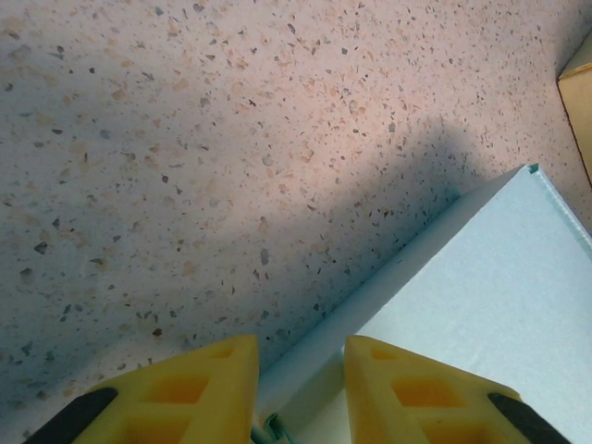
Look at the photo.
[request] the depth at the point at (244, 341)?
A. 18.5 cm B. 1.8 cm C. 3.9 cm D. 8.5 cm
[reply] D.
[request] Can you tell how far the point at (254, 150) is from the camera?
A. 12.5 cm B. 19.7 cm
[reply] A.
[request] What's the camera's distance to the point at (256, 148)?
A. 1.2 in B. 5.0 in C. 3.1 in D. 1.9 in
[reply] B.
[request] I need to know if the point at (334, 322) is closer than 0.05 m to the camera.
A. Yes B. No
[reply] B.
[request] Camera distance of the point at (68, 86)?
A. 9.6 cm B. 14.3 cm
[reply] A.
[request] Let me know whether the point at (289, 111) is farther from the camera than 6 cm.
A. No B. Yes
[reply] B.
